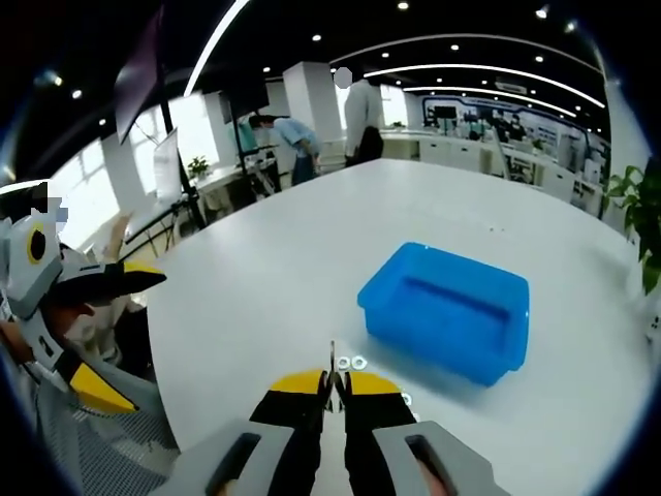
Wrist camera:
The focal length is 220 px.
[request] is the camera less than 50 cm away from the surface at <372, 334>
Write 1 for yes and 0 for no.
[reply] 1
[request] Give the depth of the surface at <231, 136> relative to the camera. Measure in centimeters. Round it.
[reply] 149 cm
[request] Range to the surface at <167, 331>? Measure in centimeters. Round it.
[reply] 26 cm
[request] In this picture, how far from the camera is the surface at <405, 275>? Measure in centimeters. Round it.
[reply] 28 cm
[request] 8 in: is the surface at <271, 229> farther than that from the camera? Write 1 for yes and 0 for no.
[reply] 1
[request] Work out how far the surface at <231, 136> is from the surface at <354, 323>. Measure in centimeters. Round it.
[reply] 193 cm
